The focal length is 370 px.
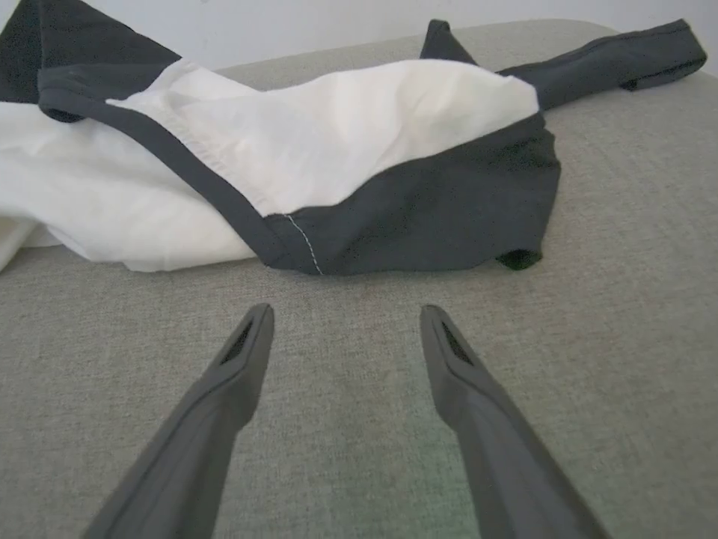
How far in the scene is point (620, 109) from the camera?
0.22 m

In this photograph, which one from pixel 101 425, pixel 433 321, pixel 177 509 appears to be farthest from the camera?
pixel 101 425

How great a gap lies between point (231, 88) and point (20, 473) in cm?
21.9

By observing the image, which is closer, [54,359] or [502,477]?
[502,477]

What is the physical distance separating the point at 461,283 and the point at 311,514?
9.3 centimetres

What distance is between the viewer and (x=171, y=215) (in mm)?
144

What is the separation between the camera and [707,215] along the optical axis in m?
0.16

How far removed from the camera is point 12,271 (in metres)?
0.17

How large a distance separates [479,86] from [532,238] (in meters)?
0.07

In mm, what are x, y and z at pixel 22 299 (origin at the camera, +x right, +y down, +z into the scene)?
(-152, 13, 157)

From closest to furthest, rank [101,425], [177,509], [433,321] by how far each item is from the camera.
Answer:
[177,509] → [433,321] → [101,425]

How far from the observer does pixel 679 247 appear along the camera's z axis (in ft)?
0.49

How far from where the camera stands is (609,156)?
187 millimetres

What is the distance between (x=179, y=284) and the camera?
15.5cm

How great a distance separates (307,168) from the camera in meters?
0.16

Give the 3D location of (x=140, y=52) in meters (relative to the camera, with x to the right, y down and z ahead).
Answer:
(-0.144, -0.142, 0.232)

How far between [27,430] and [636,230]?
24.9 cm

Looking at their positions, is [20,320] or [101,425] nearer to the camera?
[101,425]

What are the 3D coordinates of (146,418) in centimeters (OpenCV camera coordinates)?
(-7.4, 5.2, 12.5)

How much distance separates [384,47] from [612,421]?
0.34 m

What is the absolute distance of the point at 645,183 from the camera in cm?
17.3

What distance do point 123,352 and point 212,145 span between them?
0.322 ft
